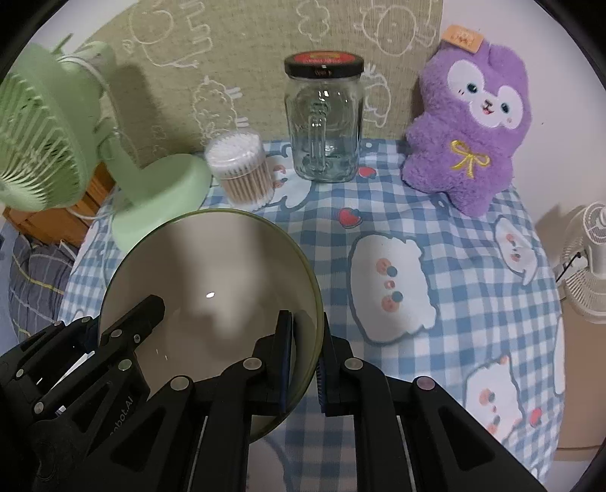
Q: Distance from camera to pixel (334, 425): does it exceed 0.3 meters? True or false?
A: false
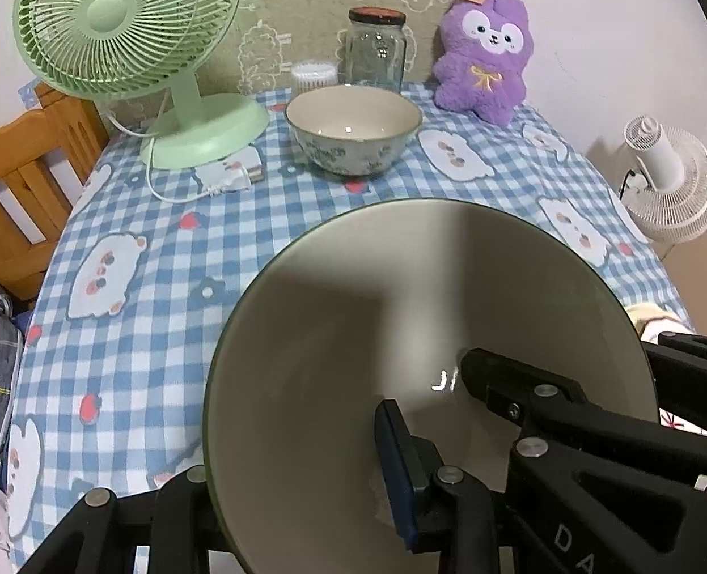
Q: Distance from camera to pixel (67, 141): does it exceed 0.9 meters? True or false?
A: false
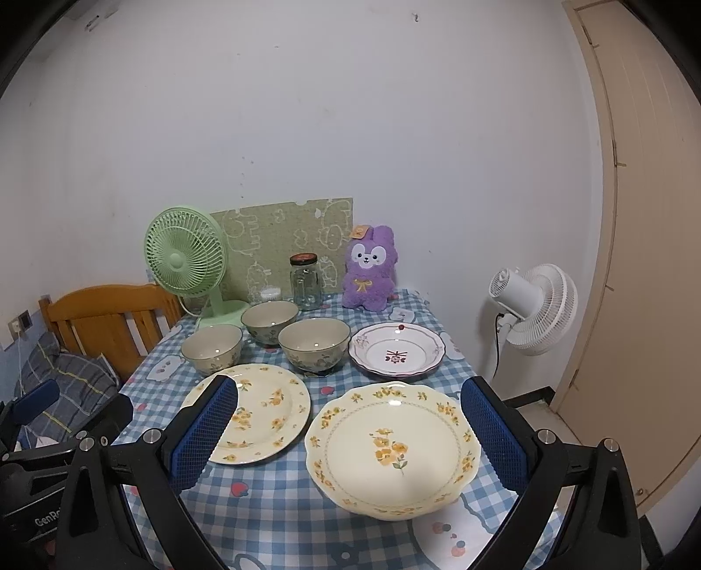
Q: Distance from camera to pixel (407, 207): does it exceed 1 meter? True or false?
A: false
